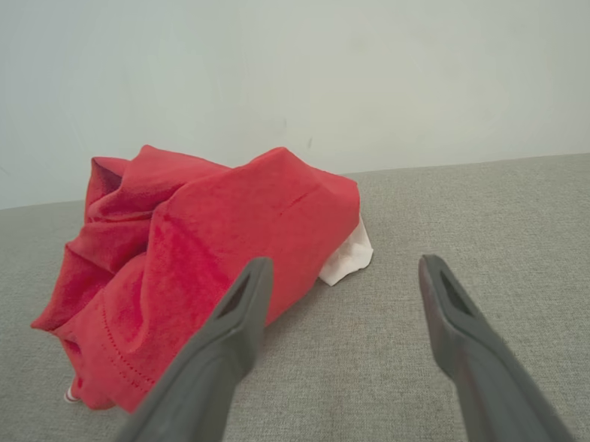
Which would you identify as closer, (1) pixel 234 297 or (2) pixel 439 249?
(1) pixel 234 297

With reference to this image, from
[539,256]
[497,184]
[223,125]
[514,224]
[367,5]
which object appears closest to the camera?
[539,256]

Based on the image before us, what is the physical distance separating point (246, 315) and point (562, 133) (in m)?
0.611

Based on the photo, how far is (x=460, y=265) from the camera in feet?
0.811

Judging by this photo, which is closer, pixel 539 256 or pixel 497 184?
pixel 539 256

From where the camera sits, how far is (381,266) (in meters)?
0.264

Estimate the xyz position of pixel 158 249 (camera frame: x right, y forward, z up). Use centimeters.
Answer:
(-6.9, 20.4, -1.5)

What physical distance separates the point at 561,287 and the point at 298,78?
1.566ft

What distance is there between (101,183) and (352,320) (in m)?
0.182

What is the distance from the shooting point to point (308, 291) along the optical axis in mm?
258

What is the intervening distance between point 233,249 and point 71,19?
597 millimetres

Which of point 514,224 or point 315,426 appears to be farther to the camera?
point 514,224

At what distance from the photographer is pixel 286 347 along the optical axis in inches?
8.66

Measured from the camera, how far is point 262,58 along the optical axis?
57.9 centimetres

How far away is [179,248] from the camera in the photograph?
205mm

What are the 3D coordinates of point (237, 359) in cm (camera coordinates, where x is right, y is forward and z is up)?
(-1.3, 8.5, -3.2)

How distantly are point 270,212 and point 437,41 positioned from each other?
433 mm

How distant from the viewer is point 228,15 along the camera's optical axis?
0.564 meters

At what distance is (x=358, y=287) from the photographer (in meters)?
0.250

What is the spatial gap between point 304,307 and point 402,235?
10.6 centimetres

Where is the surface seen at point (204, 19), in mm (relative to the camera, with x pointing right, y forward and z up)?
(-124, 574, 284)

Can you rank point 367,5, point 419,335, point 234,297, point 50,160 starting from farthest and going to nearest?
point 50,160, point 367,5, point 419,335, point 234,297

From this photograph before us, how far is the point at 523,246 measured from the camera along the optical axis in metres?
0.250
